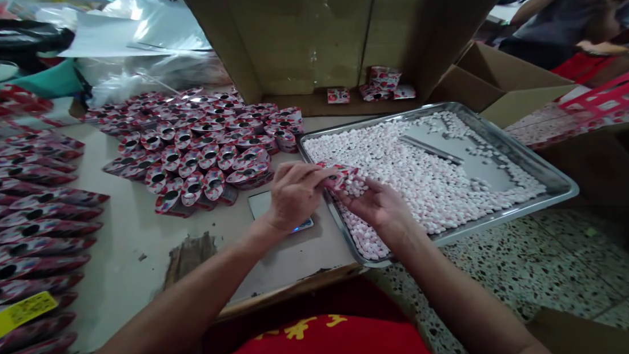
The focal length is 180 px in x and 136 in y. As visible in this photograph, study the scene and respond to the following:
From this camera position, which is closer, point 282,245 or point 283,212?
point 283,212

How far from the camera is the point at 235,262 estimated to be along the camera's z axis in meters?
0.258

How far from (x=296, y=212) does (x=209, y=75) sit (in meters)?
0.696

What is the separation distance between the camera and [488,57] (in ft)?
1.869

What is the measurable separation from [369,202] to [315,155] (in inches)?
8.23

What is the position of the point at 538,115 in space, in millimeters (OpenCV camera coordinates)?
(2194, -795, 1528)

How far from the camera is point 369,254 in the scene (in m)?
0.314

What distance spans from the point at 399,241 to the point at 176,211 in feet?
1.305

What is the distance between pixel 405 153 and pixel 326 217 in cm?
28.7

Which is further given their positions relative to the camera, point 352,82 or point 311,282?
point 352,82

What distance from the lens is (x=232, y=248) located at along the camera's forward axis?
0.270m

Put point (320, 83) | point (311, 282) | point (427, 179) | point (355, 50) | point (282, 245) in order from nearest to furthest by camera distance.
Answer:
point (311, 282) → point (282, 245) → point (427, 179) → point (355, 50) → point (320, 83)

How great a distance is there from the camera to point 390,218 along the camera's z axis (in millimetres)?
262

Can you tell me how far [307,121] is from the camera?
52.0 cm

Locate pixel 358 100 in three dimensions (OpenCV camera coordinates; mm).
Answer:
(145, -331, 550)

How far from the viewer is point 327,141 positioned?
0.459 meters

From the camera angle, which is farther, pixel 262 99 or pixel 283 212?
pixel 262 99

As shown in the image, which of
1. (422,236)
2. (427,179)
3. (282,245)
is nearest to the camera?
(422,236)

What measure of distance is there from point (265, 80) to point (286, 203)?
536 mm

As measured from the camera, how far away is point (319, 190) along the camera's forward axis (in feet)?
0.984

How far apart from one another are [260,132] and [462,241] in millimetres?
1356

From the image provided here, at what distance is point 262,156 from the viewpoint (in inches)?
16.18

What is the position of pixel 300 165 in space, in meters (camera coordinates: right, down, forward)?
(-0.020, -0.022, 0.258)
